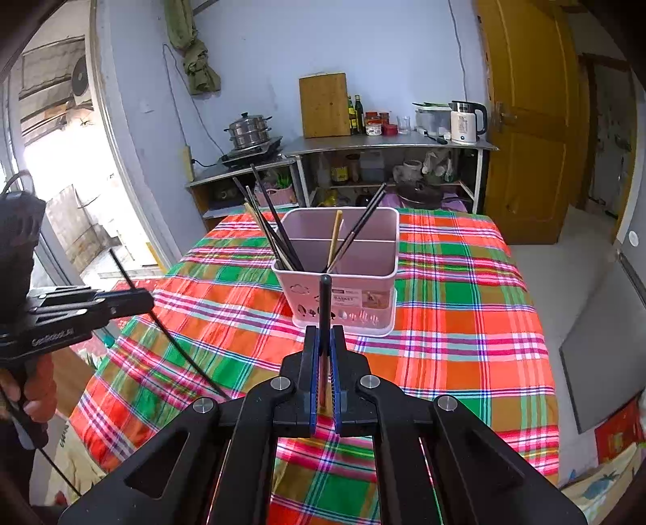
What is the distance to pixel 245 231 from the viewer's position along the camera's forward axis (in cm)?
63.4

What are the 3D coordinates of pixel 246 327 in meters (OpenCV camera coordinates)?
(-0.116, 0.087, 0.367)

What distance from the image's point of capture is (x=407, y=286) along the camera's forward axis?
37.5cm

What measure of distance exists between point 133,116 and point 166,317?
4.070 feet

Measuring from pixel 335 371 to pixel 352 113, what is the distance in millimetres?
1665

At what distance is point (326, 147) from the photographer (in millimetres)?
1202

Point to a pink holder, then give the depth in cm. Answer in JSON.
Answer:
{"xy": [343, 283], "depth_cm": 27.5}

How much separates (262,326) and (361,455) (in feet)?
0.767

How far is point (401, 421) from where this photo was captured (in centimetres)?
5.9

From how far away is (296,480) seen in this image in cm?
19.3

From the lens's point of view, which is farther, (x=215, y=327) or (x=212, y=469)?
(x=215, y=327)

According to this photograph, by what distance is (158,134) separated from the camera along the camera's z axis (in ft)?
3.426

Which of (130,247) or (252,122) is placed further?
(130,247)

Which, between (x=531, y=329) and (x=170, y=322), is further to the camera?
(x=170, y=322)

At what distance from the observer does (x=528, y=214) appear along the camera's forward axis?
49.19 inches

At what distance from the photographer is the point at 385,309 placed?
0.959 feet

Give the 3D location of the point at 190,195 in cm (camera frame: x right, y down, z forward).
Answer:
(-84.6, -48.9, 139.8)

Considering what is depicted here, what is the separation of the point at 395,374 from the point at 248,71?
1.900 m
